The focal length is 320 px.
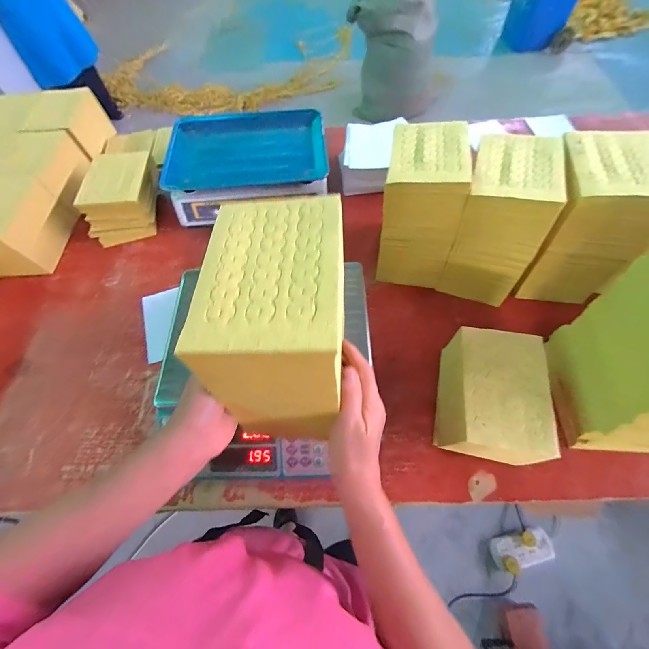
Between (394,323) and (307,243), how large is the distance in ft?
1.15

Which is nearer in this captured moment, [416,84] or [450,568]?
[450,568]

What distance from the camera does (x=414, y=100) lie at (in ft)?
6.80

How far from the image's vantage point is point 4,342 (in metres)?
0.58

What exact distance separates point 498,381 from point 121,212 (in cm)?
73.8

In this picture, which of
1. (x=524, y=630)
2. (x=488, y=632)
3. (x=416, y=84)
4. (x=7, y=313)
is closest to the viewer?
(x=7, y=313)

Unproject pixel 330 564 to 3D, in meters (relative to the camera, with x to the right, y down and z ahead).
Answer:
(0.009, 0.359, 0.474)

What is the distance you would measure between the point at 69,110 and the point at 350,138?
2.154 ft

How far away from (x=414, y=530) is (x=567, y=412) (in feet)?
3.37

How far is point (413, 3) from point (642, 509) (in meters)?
2.44

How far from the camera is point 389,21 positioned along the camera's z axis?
171.3cm

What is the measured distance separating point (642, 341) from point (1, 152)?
1.16 metres

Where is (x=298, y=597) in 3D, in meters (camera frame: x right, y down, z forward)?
(-0.021, 0.219, 0.255)

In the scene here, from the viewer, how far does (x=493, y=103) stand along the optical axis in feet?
6.87

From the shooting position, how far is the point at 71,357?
0.58 meters

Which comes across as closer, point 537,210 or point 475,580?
point 537,210

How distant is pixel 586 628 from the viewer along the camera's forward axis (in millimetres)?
1024

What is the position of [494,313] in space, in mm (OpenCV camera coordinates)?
(303, -19, 565)

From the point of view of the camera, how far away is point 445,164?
45.9cm

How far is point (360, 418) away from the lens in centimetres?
30.8

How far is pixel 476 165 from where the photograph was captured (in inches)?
18.68

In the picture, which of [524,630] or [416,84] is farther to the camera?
[416,84]

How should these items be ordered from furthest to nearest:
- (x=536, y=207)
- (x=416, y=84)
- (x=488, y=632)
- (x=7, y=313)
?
(x=416, y=84) > (x=488, y=632) > (x=7, y=313) > (x=536, y=207)
